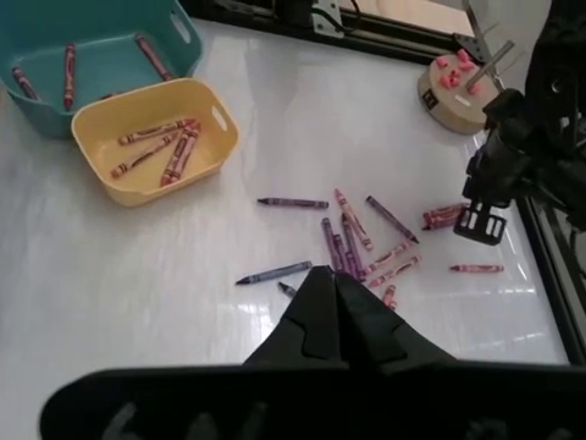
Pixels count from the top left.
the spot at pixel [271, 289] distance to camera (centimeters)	45.1
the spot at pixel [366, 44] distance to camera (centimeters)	67.3
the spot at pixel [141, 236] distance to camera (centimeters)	42.6
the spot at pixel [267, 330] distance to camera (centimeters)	42.7
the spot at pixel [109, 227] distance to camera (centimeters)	41.8
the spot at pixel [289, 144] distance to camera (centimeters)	55.3
